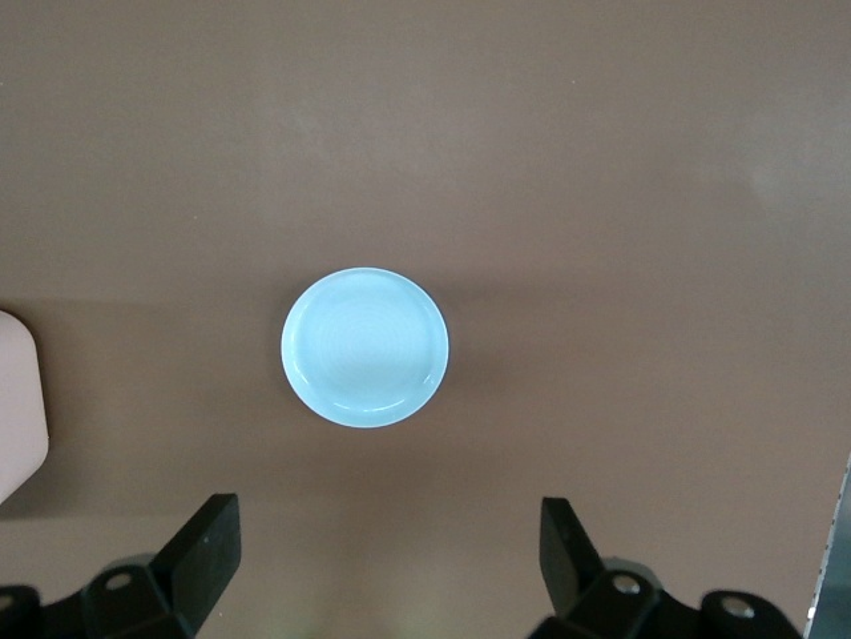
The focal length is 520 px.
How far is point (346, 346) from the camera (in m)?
0.584
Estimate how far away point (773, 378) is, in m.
0.644
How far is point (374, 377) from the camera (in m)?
0.595
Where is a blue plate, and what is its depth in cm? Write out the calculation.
Pixel: (364, 340)
Opposite edges: (281, 348), (447, 348)
Span in the image = 447 - 281 = 166 px
Real span: about 18.3 cm
Depth = focal length * real span / span in the image = 520 * 18.3 / 166 = 57.3 cm
